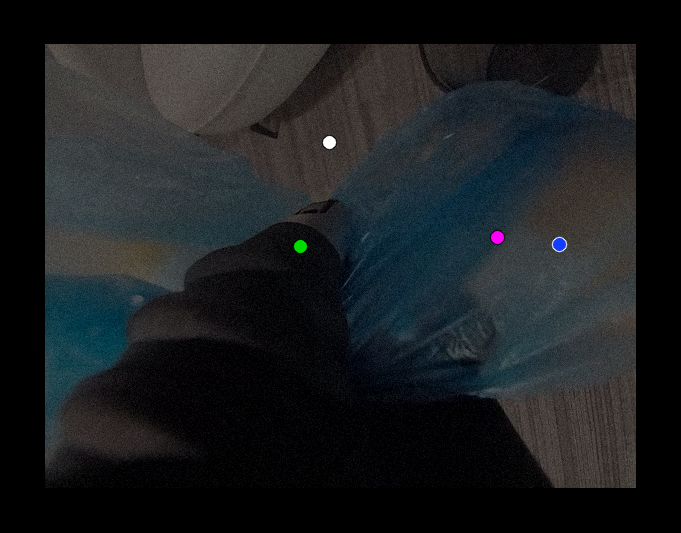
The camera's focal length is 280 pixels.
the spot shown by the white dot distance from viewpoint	87.1 centimetres
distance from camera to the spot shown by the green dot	9.0 centimetres
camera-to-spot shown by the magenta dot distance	10.9 centimetres
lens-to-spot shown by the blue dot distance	10.5 centimetres
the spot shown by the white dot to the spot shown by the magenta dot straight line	84.3 centimetres
